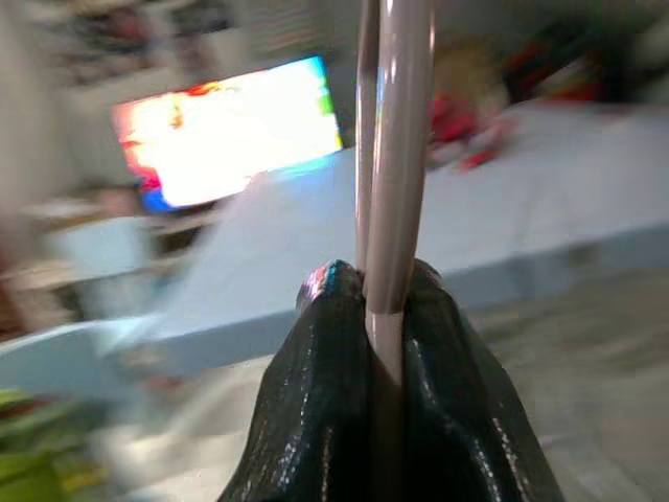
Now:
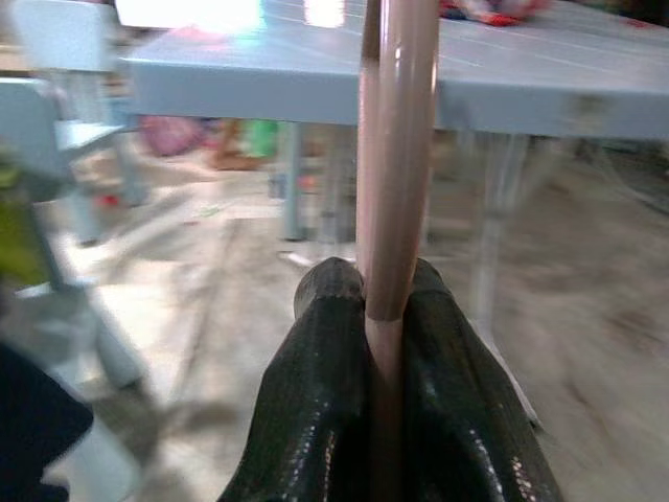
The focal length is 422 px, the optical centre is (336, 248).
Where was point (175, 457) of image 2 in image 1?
out of view
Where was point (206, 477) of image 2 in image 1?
out of view
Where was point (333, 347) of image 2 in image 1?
on the gripper
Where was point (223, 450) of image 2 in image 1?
out of view
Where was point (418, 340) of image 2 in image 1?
on the gripper
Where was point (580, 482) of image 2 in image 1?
out of view
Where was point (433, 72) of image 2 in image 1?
moved
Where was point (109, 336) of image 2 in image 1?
out of view
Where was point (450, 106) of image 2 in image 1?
hidden
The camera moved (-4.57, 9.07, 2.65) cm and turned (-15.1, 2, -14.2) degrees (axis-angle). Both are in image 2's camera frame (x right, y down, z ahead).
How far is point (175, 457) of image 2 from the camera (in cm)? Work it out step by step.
In image 1: out of view, so can't triangulate
Depth ≈ 80.1 cm
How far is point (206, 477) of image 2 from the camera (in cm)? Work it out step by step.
In image 1: out of view, so can't triangulate
Depth ≈ 77.8 cm
